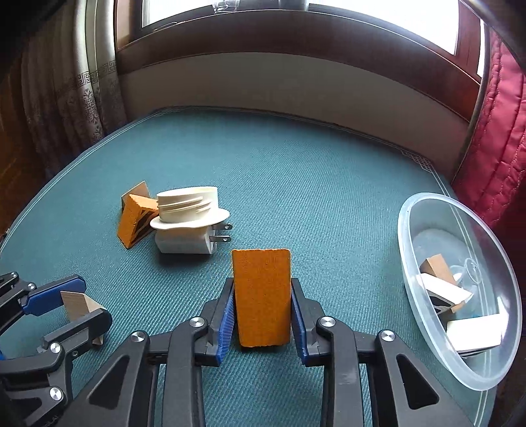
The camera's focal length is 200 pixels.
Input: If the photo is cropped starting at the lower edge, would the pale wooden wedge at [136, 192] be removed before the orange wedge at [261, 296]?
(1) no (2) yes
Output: (1)
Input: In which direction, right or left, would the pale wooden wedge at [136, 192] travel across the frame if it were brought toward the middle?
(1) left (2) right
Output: (2)
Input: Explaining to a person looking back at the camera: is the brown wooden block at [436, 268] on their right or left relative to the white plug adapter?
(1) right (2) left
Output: (2)
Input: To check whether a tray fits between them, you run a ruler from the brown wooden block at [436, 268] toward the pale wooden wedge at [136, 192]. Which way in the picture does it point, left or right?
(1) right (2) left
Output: (2)
